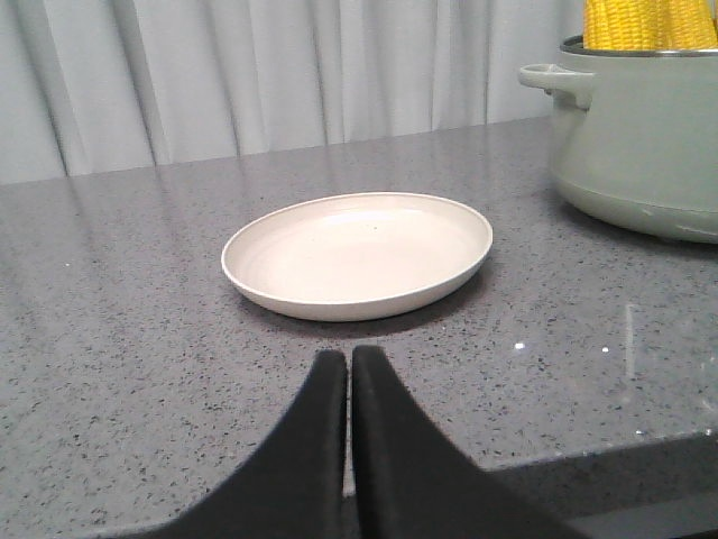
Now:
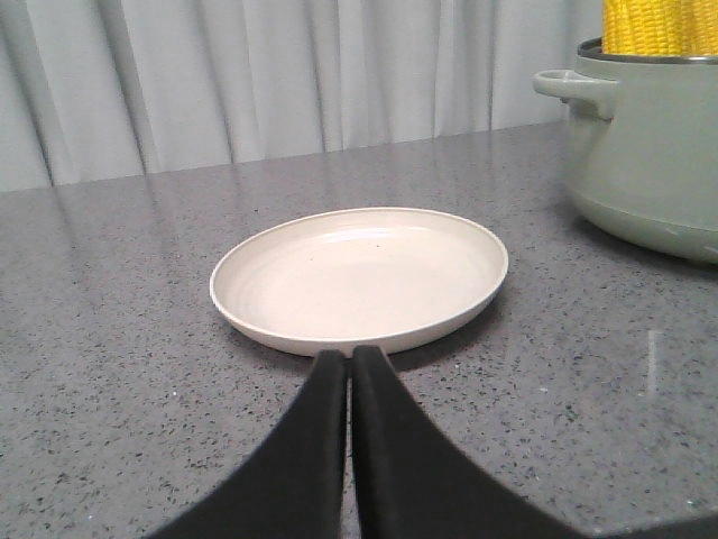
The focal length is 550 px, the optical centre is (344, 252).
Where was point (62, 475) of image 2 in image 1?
[94, 417]
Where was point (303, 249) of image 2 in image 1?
[306, 231]
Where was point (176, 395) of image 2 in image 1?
[193, 353]
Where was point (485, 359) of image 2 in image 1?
[469, 322]
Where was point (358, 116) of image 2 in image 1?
[359, 110]
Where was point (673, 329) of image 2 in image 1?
[640, 296]
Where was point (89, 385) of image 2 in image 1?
[114, 346]
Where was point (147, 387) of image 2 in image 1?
[166, 347]
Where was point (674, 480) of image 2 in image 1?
[627, 415]
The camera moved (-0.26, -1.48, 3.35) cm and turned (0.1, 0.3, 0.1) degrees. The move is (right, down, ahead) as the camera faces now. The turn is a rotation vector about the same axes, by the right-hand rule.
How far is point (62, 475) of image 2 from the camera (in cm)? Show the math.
Match in image 1: (94, 417)
Lens distortion: small
Without the rotation = (94, 417) rotated by (-0.1, -0.3, -0.1) degrees = (91, 419)
Parallax in y = 419 - 475 = -56 px
Pixels from centre = 419 - 252 = 167 px
Depth = (focal length * move down - pixels from centre * move ahead) / parallax = (550 * (-1.48) - 167 * 3.35) / (-56) = (-814 - 559.45) / (-56) = -1373.45 / (-56) = 24.5 cm
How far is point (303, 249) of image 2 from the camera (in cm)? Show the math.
Match in image 1: (306, 231)
Lens distortion: small
Without the rotation = (306, 231) rotated by (-0.1, -0.3, -0.1) degrees = (303, 232)
Parallax in y = 232 - 249 = -17 px
Pixels from centre = 232 - 252 = -20 px
Depth = (focal length * move down - pixels from centre * move ahead) / parallax = (550 * (-1.48) - (-20) * 3.35) / (-17) = (-814 - (-67)) / (-17) = -747 / (-17) = 43.9 cm
